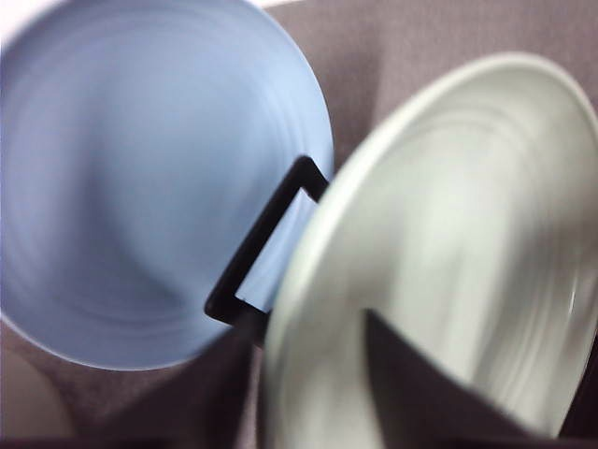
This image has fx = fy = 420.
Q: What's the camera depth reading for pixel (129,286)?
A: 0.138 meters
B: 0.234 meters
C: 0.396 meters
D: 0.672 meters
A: B: 0.234 meters
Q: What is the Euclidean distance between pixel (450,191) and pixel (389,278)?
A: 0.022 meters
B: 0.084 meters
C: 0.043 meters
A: C: 0.043 meters
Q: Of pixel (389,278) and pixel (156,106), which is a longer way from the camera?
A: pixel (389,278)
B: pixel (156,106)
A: B: pixel (156,106)
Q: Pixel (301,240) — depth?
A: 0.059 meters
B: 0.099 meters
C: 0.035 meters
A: B: 0.099 meters
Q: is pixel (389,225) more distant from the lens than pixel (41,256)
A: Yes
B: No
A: B: No
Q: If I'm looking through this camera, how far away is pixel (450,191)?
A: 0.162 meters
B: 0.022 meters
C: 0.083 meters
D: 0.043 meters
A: A: 0.162 meters
